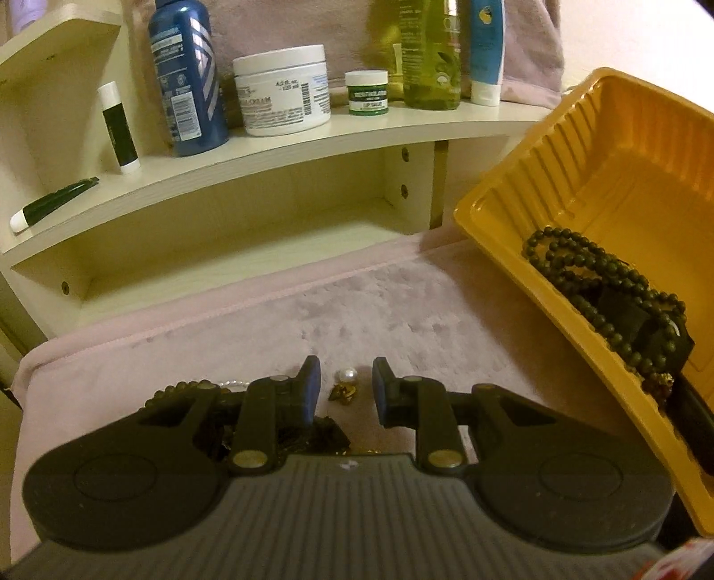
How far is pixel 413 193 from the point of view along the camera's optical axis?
0.269 metres

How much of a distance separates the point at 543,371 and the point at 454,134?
0.544ft

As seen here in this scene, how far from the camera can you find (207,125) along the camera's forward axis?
183mm

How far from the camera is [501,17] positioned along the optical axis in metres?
0.190

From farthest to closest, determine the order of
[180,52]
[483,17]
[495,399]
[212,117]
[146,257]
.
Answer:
[146,257] → [483,17] → [212,117] → [180,52] → [495,399]

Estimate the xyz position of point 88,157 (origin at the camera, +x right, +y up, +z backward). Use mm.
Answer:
(-221, 108, -202)

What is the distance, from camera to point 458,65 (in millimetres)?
208

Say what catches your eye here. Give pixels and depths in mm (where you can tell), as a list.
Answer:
- white shelf [276, 142]: 187 mm
- blue bottle [188, 76]: 157 mm
- tray [624, 147]

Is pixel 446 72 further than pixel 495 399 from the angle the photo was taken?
Yes

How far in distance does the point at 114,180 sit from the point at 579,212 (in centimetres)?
35.5

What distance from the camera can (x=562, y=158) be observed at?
0.675 ft

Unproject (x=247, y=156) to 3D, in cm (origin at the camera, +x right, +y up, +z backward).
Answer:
(-5.9, 7.4, -17.7)

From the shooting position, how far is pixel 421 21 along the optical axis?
185 mm

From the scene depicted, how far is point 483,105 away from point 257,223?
0.238m

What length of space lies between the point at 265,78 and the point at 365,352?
6.84 inches

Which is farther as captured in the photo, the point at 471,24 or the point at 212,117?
the point at 471,24

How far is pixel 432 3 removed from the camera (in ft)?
0.571

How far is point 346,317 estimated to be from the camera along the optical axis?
0.203 m
